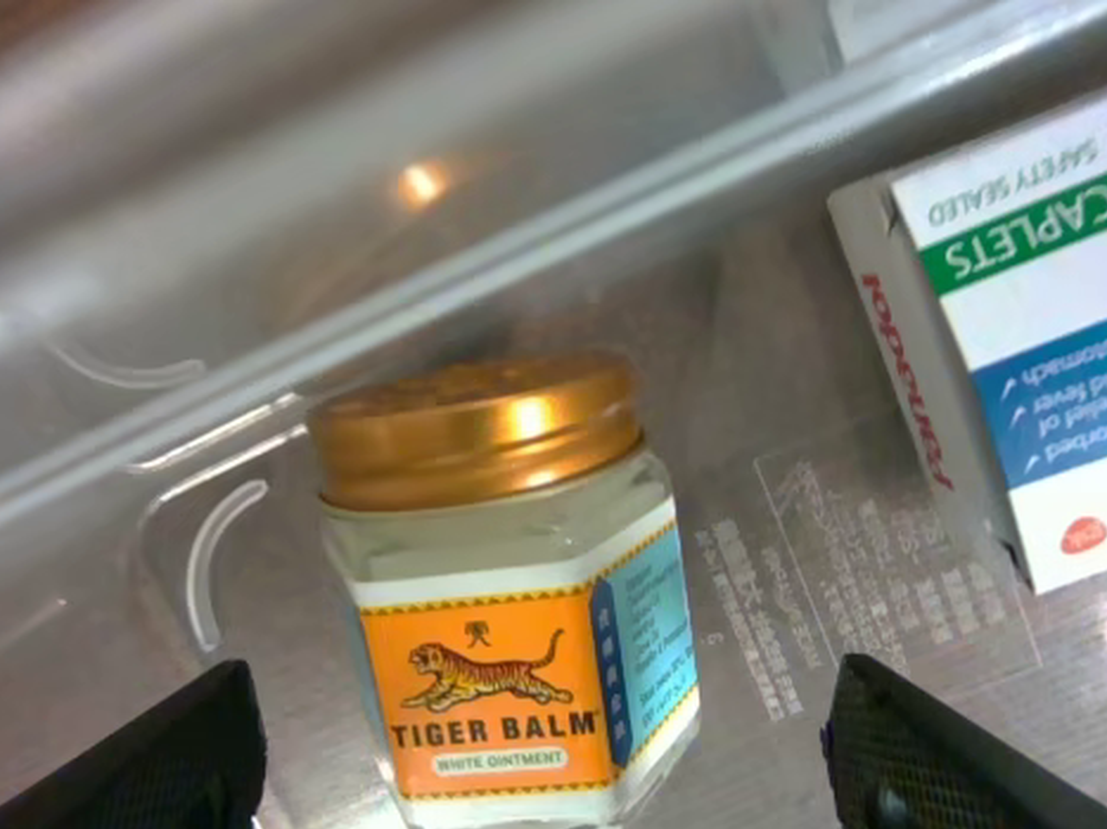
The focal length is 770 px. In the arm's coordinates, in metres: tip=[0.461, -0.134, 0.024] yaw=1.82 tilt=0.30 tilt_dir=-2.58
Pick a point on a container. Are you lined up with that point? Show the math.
Container: at (498, 510)
Where the gripper would land: (546, 699)
Offset right in the image ≈ -0.005 m
Offset up in the image ≈ 0.025 m
Image right, in the arm's axes = (cos(yaw), sin(yaw)) = (cos(1.82), sin(1.82)) = (-0.247, 0.969)
Image up, in the arm's axes = (-sin(yaw), cos(yaw)) = (-0.969, -0.247)
Move = offset right × image right + offset up × image up = -0.005 × (-0.247, 0.969) + 0.025 × (-0.969, -0.247) = (-0.023, -0.011) m
Target = tip + move = (0.461, -0.134) + (-0.023, -0.011) = (0.438, -0.145) m
Distance to move = √((-0.023)² + (-0.011)²) = 0.025 m
Lined up (within 0.02 m)? 0.025 ≥ 0.02, so no
